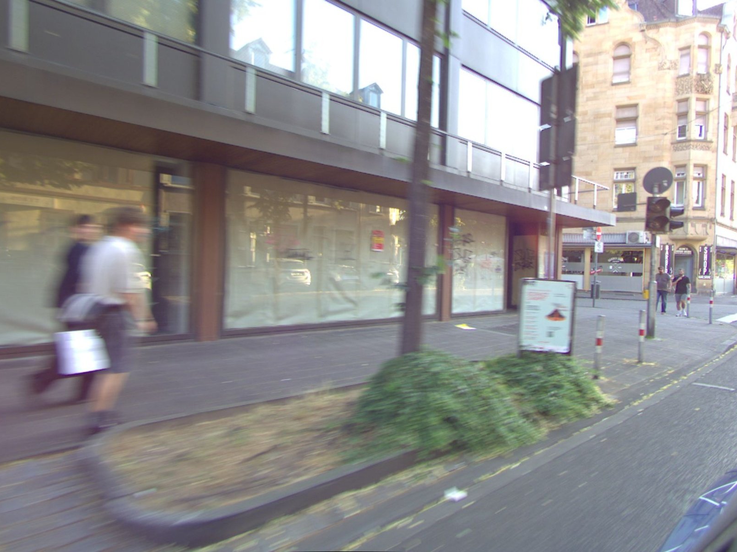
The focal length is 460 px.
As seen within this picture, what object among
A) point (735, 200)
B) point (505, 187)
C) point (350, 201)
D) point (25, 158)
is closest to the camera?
point (25, 158)

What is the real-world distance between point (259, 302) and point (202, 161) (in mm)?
2437

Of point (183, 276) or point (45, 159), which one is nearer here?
point (45, 159)

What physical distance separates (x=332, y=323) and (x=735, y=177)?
35.3 meters

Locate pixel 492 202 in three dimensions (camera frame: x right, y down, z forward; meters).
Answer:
(2.93, -1.69, 11.00)

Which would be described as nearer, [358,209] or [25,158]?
[25,158]

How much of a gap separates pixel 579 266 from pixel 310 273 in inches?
1042

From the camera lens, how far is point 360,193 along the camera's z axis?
935 cm

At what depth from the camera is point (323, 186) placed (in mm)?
8730

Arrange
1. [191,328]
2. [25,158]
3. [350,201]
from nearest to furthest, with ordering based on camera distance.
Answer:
[25,158] → [191,328] → [350,201]

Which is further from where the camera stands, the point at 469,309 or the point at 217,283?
the point at 469,309

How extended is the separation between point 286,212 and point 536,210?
7.42m

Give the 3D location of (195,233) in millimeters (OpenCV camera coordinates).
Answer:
(-2694, -630, 6988)

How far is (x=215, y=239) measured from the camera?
23.6ft

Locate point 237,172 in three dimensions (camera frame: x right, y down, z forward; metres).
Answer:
(-2.18, -1.65, 7.48)

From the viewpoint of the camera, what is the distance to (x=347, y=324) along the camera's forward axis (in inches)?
360

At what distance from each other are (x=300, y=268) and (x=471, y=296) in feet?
17.8

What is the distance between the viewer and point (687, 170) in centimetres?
2822

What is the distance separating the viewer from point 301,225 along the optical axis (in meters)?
8.41

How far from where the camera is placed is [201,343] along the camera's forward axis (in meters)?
6.89

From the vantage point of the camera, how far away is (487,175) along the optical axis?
12143 mm

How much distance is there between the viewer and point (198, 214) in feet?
23.0

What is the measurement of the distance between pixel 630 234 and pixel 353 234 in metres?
25.5
